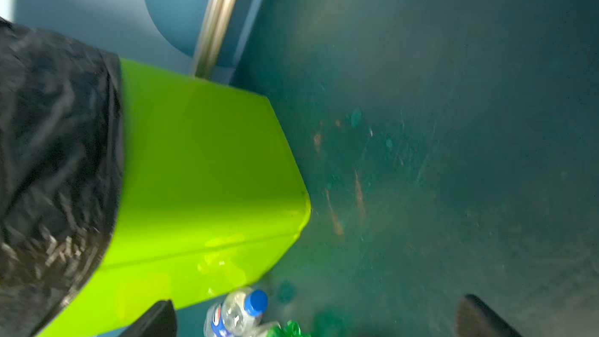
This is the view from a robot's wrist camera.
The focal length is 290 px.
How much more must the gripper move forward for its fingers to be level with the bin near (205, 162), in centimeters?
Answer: About 21.5 centimeters
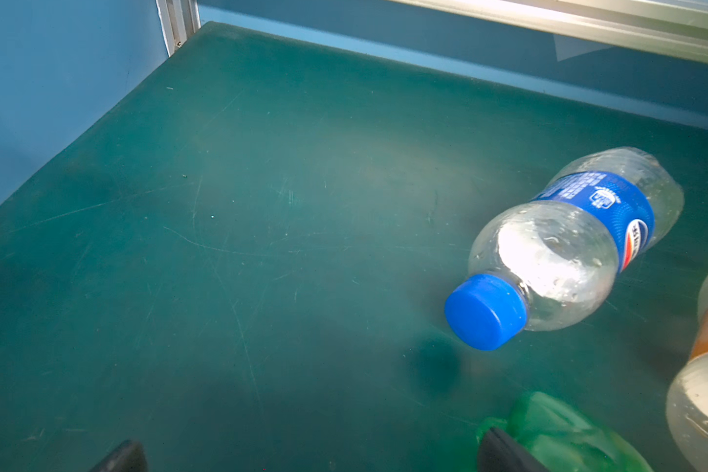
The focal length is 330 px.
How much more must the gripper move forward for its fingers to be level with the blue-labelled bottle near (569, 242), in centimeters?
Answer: About 7.7 centimeters
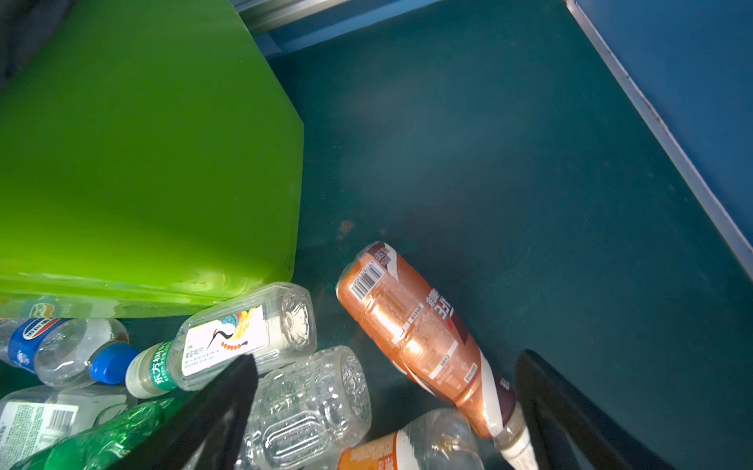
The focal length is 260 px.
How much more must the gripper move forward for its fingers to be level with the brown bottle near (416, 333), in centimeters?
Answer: About 6.0 centimeters
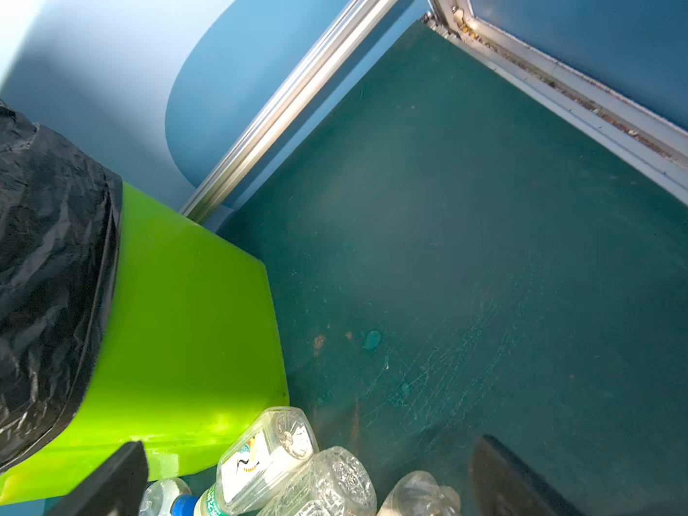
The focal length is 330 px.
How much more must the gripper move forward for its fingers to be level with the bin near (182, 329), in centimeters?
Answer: About 18.5 centimeters
